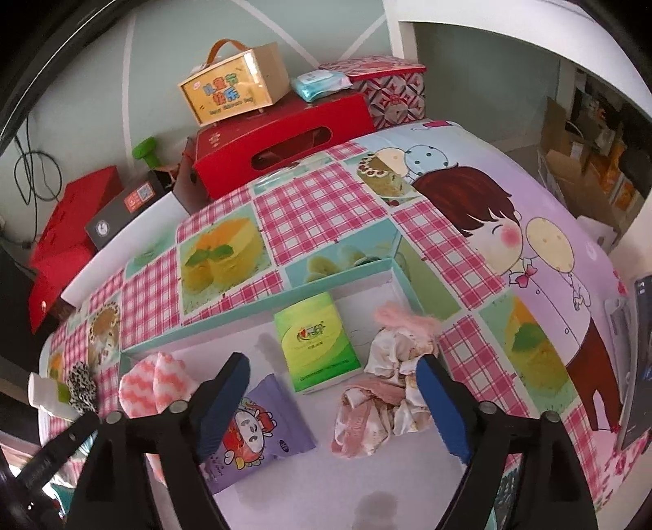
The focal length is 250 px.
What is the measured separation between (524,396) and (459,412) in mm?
127

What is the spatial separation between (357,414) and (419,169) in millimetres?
269

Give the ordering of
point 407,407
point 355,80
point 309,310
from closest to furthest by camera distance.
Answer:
point 407,407, point 309,310, point 355,80

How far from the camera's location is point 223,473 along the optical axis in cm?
13.2

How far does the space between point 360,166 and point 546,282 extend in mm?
250

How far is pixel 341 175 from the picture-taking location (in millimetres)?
288

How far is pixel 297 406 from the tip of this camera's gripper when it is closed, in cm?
6.9

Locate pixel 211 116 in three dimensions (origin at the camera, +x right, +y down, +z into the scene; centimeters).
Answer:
(-26.0, -37.3, 40.5)

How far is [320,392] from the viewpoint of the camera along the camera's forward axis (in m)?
0.170

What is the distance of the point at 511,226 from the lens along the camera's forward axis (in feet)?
0.648

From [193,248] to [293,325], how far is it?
7.78 inches

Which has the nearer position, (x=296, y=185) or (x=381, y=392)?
(x=381, y=392)

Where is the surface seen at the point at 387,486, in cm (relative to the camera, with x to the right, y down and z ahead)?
(3.8, 13.4, 12.6)

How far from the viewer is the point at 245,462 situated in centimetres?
13.5

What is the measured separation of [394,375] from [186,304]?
0.734 feet

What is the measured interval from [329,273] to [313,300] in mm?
48

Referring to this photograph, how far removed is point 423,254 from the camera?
0.697ft

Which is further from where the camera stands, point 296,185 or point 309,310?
point 296,185

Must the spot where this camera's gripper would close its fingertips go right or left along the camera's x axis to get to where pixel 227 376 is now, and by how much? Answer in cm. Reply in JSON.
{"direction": "left", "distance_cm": 4.1}

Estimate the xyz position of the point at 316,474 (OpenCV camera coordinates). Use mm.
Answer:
(-10, 131, 140)

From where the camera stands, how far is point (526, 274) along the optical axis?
170 mm

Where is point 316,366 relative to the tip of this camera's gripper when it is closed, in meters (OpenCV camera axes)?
(-0.011, 0.015, 0.029)

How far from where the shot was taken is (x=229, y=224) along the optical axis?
0.287m

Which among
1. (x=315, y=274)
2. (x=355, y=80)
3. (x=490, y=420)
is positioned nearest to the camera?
(x=490, y=420)

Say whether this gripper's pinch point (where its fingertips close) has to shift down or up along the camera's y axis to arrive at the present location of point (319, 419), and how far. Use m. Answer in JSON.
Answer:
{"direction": "down", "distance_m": 0.057}

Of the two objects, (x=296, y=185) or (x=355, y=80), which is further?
(x=355, y=80)

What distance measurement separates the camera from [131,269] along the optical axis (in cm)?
30.1
